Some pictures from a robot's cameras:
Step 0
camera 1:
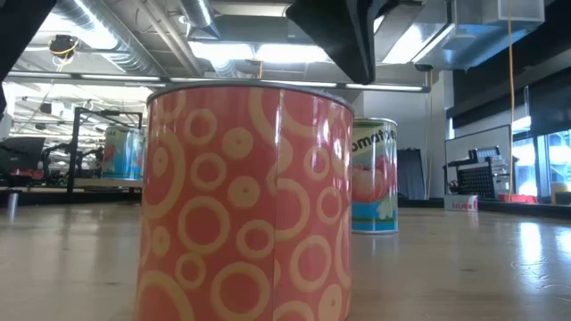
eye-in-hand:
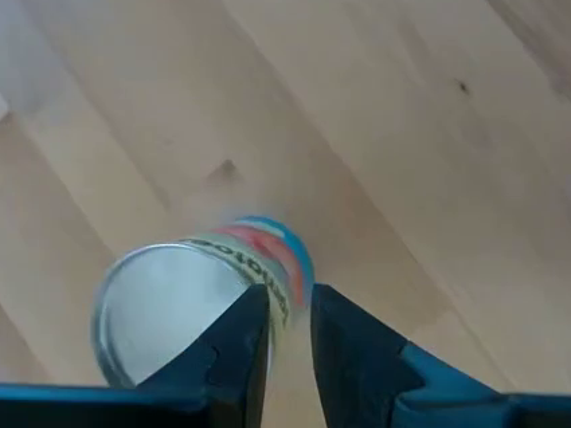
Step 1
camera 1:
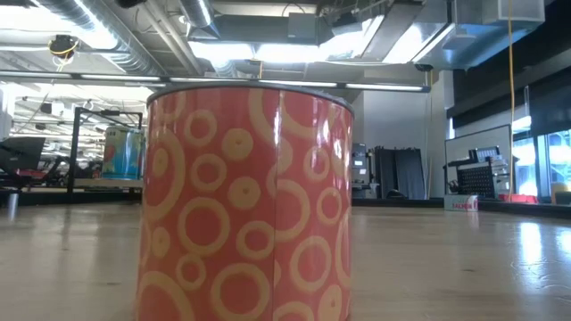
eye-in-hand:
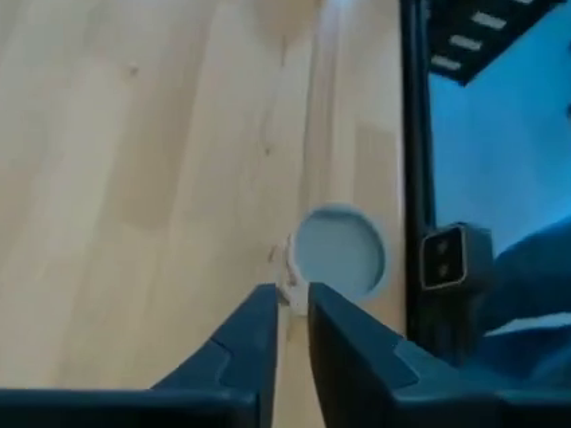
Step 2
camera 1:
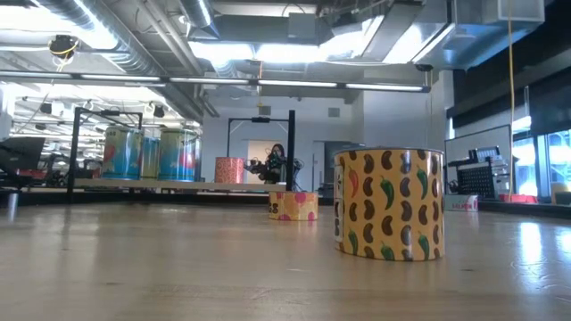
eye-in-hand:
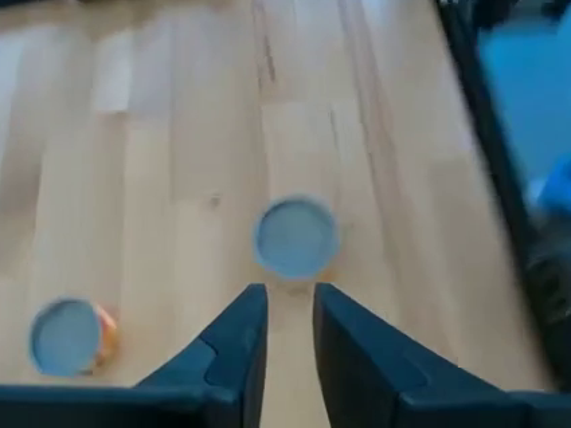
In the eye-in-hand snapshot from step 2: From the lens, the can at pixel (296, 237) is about 13.0 inches away.
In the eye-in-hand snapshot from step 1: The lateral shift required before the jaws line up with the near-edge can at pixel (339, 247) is 1.9 inches to the right.
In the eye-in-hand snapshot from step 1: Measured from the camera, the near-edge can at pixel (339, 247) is 10.8 inches away.
